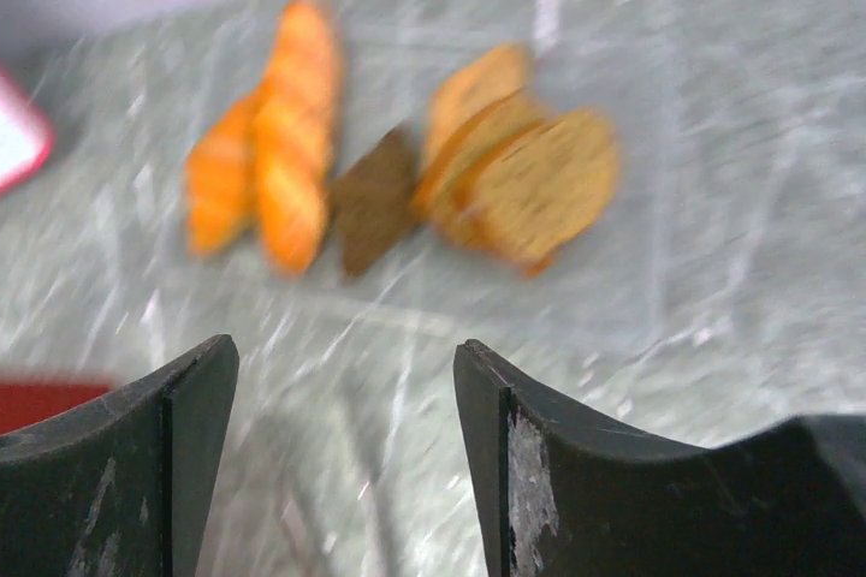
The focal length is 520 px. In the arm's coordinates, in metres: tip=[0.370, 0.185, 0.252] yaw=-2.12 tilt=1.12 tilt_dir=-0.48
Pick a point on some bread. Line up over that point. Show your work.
Bread: pixel (492, 78)
Spot straight below the gripper: (408, 392)
Gap right in the image ≈ 0.070 m
Gap up in the image ≈ 0.223 m
Image right, in the arm's axes = (cos(yaw), sin(yaw)) = (cos(-2.12), sin(-2.12)) = (-0.522, -0.853)
Image up, in the arm's axes = (-sin(yaw), cos(yaw)) = (0.853, -0.522)
Move = gap right * image right + gap up * image up = 0.070 * (-0.522, -0.853) + 0.223 * (0.853, -0.522) = (0.154, -0.176) m
New position = tip + move = (0.370, 0.185) + (0.154, -0.176) = (0.524, 0.009) m
Length of the move = sqrt(0.154^2 + (-0.176)^2) = 0.234 m
Lined up to begin with (within 0.02 m)? 0.234 >= 0.02, so no
